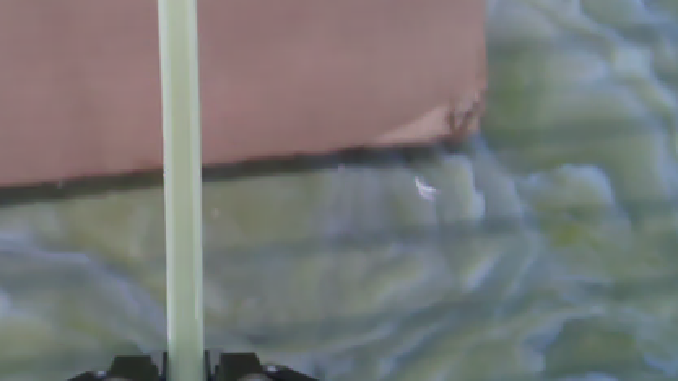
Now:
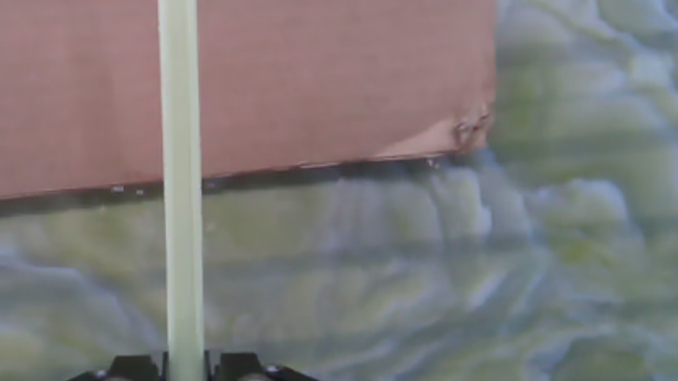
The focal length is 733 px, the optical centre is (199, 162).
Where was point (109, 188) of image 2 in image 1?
[119, 175]
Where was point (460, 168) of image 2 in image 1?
[455, 155]
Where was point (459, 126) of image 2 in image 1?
[453, 111]
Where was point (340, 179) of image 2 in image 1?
[340, 166]
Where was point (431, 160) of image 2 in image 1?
[427, 145]
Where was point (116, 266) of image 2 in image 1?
[126, 252]
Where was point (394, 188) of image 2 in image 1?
[392, 174]
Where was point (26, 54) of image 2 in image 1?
[42, 45]
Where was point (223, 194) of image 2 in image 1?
[228, 181]
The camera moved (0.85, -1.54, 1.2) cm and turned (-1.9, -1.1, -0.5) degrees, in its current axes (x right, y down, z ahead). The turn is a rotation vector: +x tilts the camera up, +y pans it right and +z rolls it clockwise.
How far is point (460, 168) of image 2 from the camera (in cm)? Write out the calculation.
In image 1: (455, 155)
Lens distortion: small
Without the rotation = (455, 155) rotated by (1.9, 1.1, 0.5) degrees = (471, 133)
Disparity in y = 133 - 168 = -35 px
Pixels from centre = 133 - 162 = -29 px
Depth = (focal length · move down - pixels from centre · move ahead) / disparity = (733 · (-1.54) - (-29) · 1.2) / (-35) = (-1128.82 - (-34.8)) / (-35) = -1094.02 / (-35) = 31.3 cm
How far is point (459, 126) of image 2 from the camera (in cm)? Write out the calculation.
In image 1: (453, 111)
Lens distortion: small
Without the rotation = (453, 111) rotated by (1.9, 1.1, 0.5) degrees = (470, 88)
Disparity in y = 88 - 126 = -38 px
Pixels from centre = 88 - 162 = -74 px
Depth = (focal length · move down - pixels from centre · move ahead) / disparity = (733 · (-1.54) - (-74) · 1.2) / (-38) = (-1128.82 - (-88.8)) / (-38) = -1040.02 / (-38) = 27.4 cm
